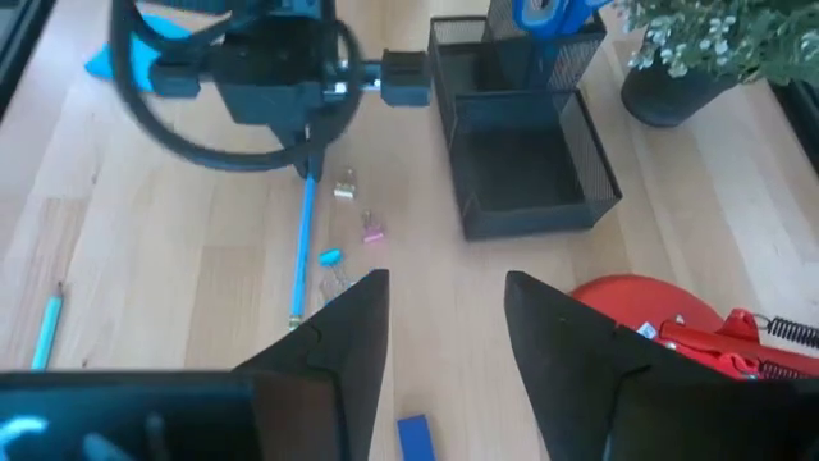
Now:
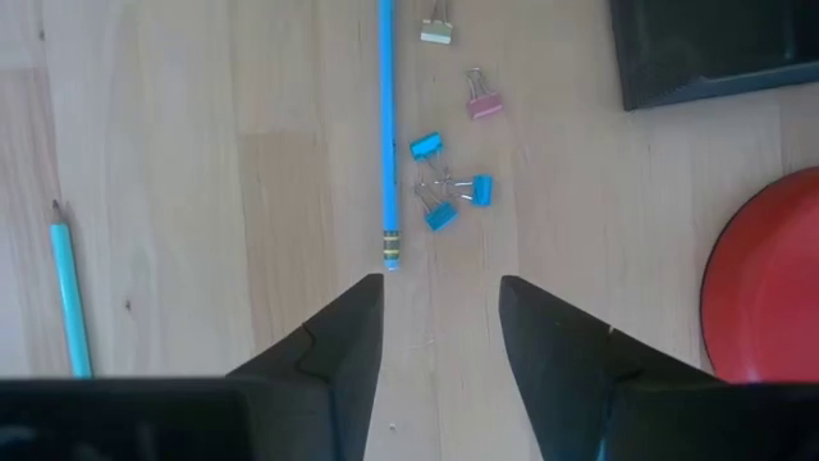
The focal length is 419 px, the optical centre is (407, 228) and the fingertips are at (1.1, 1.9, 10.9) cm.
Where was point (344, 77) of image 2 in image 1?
[281, 214]
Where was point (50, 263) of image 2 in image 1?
[36, 327]
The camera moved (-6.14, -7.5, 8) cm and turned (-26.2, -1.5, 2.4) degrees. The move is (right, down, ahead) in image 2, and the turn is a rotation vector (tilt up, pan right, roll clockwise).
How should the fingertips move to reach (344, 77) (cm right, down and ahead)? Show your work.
Match in image 1: (281, 214)
Lens distortion: small
Corrected for the turn = (281, 214) rotated by (26.2, 1.5, -2.4) degrees = (273, 11)
Disparity in x = 273 − 344 = -71 px
Pixels from centre = 273 − 407 = -134 px
Depth = (focal length × move right − pixels from centre × move ahead) / disparity = (419 × (-6.14) − (-134) × 8) / (-71) = (-2572.66 − (-1072)) / (-71) = -1500.66 / (-71) = 21.1 cm
Right of the camera = (x − centre x) × depth / focal length = (344 − 407) × 21.1 / 419 = -3.2 cm
Down from the camera = (y − centre y) × depth / focal length = (77 − 228) × 21.1 / 419 = -7.6 cm
Offset = (right, down, depth) − fingertips = (-3.2, -7.6, 21.1) − (1.1, 1.9, 10.9) = (-4.3, -9.5, 10.2) cm
Between the fingers? no
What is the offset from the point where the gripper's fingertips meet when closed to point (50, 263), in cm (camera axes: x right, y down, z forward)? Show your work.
Match in image 1: (36, 327)
Lens distortion: small
Corrected for the turn = (36, 327) rotated by (26.2, 1.5, -2.4) degrees = (59, 147)
Disparity in y = 147 − 263 = -116 px
Pixels from centre = 147 − 228 = -81 px
Depth = (focal length × move down − pixels from centre × move ahead) / disparity = (419 × (-7.5) − (-81) × 8) / (-116) = (-3142.5 − (-648)) / (-116) = -2494.5 / (-116) = 21.5 cm
Right of the camera ≈ -18.6 cm
Down from the camera ≈ 1.8 cm
Offset = (right, down, depth) − fingertips = (-18.6, 1.8, 21.5) − (1.1, 1.9, 10.9) = (-19.7, -0.1, 10.6) cm
Between the fingers? no
